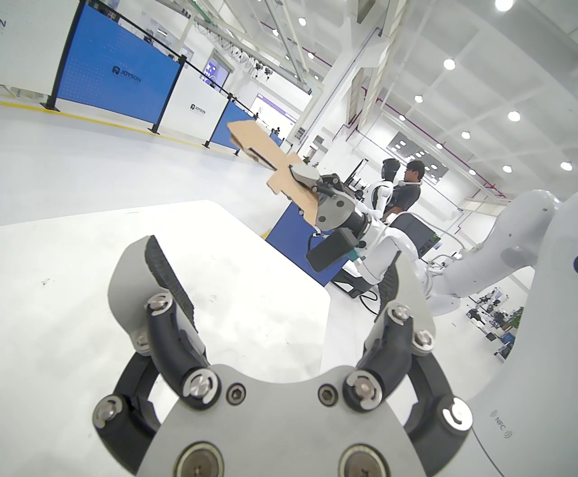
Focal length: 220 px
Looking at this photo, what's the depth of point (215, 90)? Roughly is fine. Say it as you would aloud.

Three hundred sixty-three centimetres

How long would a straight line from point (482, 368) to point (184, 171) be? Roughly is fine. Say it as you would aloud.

Five hundred seventy-five centimetres

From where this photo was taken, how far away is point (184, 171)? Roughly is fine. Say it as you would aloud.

Two hundred seventy-four centimetres

